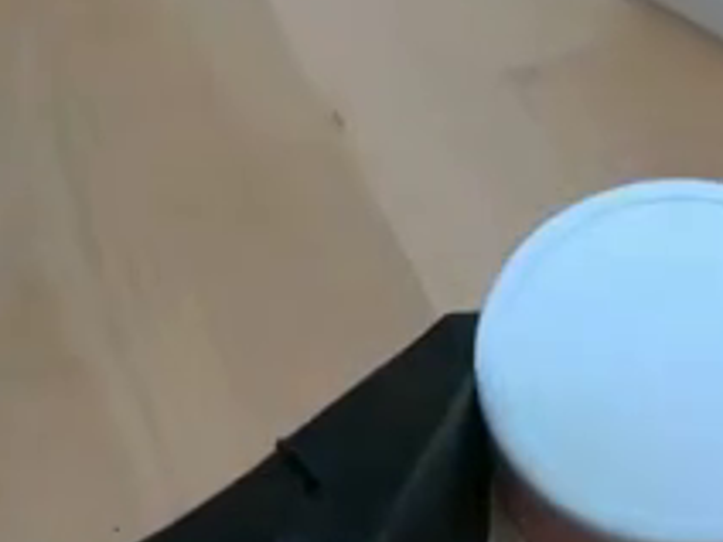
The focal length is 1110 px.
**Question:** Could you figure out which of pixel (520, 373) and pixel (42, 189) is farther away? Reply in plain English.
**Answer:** My answer is pixel (42, 189).

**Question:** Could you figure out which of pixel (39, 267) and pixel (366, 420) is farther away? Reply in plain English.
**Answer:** My answer is pixel (39, 267).

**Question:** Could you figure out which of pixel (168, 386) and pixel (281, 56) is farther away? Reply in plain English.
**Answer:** My answer is pixel (281, 56).

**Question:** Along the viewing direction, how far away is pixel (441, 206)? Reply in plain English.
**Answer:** I'd say 0.27 m.

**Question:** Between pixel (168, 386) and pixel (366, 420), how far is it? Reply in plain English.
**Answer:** About 0.17 m.

